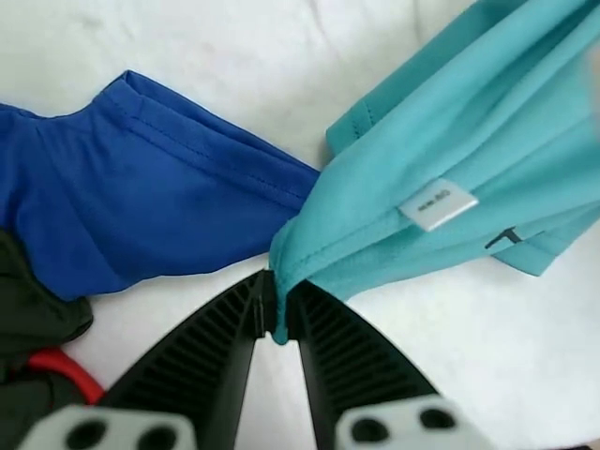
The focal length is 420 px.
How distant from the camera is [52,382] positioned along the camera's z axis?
0.694 feet

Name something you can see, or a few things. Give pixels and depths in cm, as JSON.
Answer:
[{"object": "dark garment", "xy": [28, 310], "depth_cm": 18.6}, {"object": "blue shirt", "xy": [142, 197], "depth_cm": 18.4}]

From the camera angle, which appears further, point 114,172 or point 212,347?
point 114,172

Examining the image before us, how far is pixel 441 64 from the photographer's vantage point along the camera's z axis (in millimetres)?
157

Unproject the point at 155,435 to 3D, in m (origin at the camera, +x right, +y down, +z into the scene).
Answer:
(-0.024, 0.035, 0.071)

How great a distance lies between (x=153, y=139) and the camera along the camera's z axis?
184 millimetres

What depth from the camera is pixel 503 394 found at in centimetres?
19.3

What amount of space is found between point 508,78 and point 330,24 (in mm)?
71

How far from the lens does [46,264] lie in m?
0.188

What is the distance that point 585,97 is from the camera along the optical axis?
13.5 cm

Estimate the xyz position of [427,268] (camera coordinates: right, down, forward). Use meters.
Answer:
(0.049, 0.017, 0.163)

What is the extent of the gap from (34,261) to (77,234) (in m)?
0.023

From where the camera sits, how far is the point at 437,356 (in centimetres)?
19.4

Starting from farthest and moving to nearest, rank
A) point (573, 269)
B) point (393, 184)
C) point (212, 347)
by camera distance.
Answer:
point (573, 269), point (393, 184), point (212, 347)

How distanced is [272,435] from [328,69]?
7.00 inches

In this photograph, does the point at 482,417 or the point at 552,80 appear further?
the point at 482,417

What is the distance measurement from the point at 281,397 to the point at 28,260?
0.133 m

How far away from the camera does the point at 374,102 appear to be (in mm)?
165
